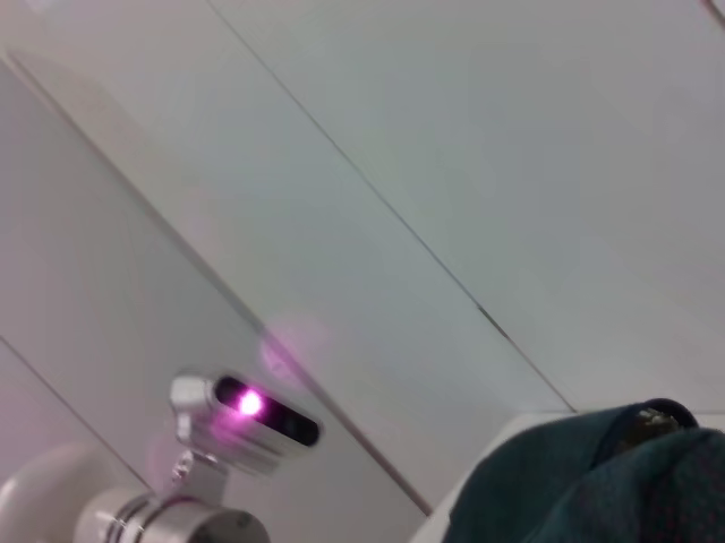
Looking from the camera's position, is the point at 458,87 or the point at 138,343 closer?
the point at 458,87

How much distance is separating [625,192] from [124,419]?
1067mm

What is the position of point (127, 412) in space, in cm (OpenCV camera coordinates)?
(-43.9, 25.2, 125.3)

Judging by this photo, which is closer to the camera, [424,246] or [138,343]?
[424,246]

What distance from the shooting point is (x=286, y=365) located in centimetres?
128.6

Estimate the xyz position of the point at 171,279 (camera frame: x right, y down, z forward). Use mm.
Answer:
(-368, 12, 1278)

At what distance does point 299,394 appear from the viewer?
1.29 metres

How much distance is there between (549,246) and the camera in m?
0.51

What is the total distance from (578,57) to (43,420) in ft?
3.83

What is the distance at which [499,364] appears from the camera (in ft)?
2.27

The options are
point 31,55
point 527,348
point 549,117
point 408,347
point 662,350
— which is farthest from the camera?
point 31,55

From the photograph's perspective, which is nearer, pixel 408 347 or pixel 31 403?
pixel 408 347

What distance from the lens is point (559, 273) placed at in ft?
1.73

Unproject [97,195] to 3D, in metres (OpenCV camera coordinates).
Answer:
(-0.500, -0.145, 1.272)

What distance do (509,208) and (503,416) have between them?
33.8 cm

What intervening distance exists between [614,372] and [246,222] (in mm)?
515

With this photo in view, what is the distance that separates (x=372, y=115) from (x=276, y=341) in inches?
30.34

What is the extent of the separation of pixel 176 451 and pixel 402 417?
484 mm

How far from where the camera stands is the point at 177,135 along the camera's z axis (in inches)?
33.98

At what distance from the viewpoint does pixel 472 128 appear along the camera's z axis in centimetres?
47.5

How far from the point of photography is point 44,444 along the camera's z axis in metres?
1.23

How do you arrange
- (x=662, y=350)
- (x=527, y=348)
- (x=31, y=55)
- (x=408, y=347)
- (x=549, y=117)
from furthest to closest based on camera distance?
(x=31, y=55) → (x=408, y=347) → (x=527, y=348) → (x=662, y=350) → (x=549, y=117)

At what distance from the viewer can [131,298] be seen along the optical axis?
1271 millimetres
